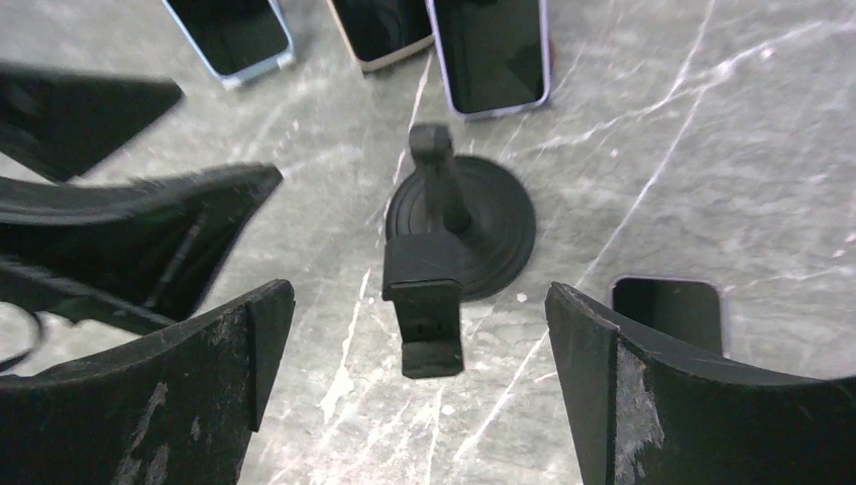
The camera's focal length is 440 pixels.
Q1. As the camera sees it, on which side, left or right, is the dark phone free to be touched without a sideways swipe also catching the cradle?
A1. right

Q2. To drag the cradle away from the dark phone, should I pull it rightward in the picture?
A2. no

